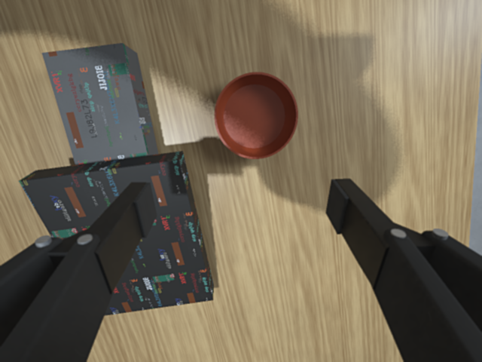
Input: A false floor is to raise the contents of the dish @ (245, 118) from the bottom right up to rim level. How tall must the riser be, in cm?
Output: About 1.7 centimeters.
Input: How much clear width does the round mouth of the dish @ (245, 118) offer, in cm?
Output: About 7.0 centimeters.
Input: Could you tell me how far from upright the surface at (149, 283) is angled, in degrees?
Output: About 78°.
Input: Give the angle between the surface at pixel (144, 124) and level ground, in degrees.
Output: About 90°.
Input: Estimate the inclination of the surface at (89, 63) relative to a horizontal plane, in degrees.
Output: About 0°.
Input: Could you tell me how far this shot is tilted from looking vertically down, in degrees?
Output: About 15°.
